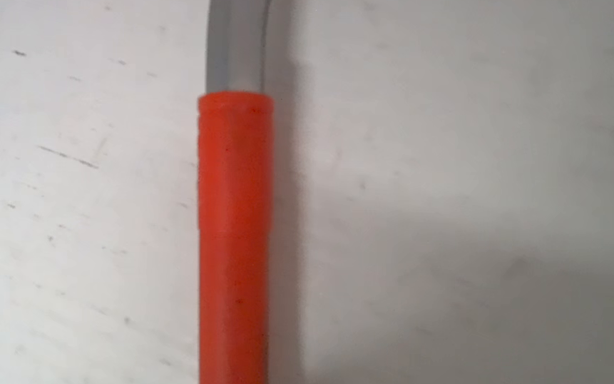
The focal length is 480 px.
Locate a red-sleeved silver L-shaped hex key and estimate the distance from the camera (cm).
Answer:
(234, 278), 7.6 cm

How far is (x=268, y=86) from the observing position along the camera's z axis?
0.279 feet

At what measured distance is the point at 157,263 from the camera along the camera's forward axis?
3.46 inches

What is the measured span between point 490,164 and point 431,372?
0.104ft

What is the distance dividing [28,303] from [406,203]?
0.079 meters

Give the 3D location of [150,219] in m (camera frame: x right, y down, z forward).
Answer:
(-0.030, 0.005, 0.088)

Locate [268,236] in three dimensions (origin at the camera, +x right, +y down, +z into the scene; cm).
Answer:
(-0.7, 0.7, 8.0)

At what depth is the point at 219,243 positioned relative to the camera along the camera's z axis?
76mm

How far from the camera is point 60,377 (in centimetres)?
9.2

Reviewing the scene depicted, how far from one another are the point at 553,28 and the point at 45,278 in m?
0.099

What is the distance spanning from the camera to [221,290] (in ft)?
0.249

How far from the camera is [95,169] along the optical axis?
91mm

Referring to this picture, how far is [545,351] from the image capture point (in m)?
0.078

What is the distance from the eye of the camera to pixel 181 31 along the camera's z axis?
88mm

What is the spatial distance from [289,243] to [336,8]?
3.7 cm
